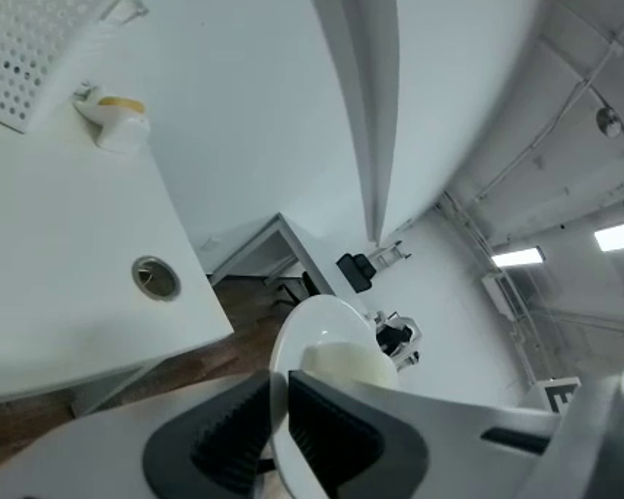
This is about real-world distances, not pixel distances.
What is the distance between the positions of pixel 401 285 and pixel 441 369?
6.120ft

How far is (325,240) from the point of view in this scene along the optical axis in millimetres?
2386

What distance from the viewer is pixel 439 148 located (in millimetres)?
1558

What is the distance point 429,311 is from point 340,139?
4.09m

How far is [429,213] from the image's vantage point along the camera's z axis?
441.4cm

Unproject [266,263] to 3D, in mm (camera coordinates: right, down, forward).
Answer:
(-401, 120, 1888)

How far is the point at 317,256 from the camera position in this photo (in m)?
1.44

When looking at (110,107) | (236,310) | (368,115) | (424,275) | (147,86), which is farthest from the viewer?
(424,275)

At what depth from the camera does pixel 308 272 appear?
1.24 meters

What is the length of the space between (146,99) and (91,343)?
1.918ft

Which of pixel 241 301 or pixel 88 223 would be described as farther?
pixel 241 301

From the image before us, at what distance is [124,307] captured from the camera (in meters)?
0.16

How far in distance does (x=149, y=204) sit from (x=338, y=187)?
52.55 inches

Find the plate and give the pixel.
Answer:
(317,337)

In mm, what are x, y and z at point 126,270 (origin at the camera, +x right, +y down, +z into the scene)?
(-203, 21, 189)

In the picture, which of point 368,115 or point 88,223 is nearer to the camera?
point 88,223

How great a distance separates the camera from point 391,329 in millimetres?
2755

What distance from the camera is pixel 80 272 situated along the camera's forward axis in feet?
0.44
